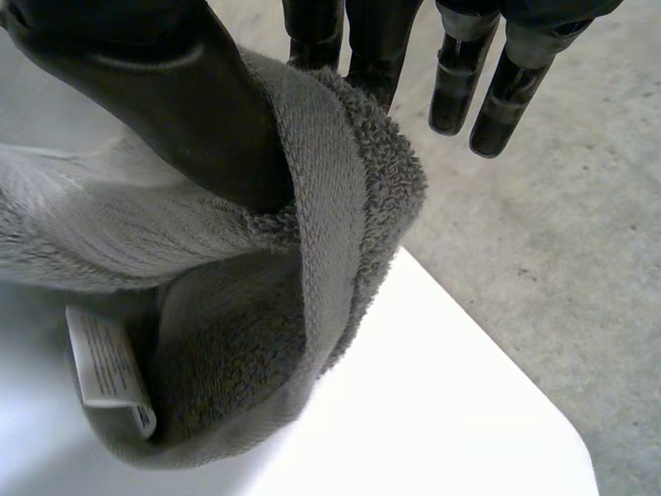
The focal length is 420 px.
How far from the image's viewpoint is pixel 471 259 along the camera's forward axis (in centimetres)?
64.9

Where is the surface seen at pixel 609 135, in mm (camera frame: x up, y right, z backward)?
(148, 367, -547)

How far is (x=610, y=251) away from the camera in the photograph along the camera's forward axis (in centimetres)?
56.9

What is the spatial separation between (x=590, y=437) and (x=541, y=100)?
19.46 inches

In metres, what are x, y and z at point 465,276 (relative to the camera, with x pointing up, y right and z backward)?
(-0.044, 0.212, -0.657)

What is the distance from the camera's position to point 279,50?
72.6cm

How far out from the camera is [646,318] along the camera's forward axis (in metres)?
0.565

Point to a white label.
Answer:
[104,368]

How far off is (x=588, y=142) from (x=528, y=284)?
21.2 cm

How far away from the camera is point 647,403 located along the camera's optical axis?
1.907 ft

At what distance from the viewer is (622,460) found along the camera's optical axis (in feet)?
1.990

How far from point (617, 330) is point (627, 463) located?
0.654 feet

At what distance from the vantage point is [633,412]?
590mm

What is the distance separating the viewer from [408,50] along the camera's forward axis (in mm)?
633

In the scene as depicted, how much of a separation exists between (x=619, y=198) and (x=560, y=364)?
9.85 inches
